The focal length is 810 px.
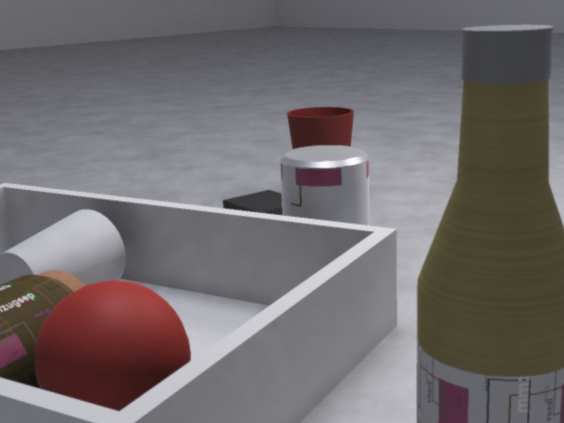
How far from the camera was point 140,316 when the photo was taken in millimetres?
415

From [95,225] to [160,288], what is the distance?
0.078 m

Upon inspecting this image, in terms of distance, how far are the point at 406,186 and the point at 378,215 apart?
13.0 cm

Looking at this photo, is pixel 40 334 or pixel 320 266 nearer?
pixel 40 334

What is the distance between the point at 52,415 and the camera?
351 millimetres

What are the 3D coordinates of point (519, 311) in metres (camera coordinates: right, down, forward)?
(0.080, 0.034, 0.273)

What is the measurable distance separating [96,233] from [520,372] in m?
0.440

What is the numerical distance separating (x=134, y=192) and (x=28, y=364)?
0.594 m

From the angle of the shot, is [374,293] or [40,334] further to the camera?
[374,293]

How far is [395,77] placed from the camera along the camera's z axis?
2.074 m

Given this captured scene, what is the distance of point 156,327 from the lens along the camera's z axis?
1.368 feet

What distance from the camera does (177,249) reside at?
672mm

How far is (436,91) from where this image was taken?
1802 millimetres

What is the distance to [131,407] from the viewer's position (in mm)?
350

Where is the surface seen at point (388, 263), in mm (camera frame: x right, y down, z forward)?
(75, 37, 573)

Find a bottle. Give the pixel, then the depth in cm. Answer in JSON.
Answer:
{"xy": [499, 291], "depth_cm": 27.4}

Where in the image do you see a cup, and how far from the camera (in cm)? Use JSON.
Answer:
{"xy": [67, 251], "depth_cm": 62.6}

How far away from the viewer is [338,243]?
594 millimetres
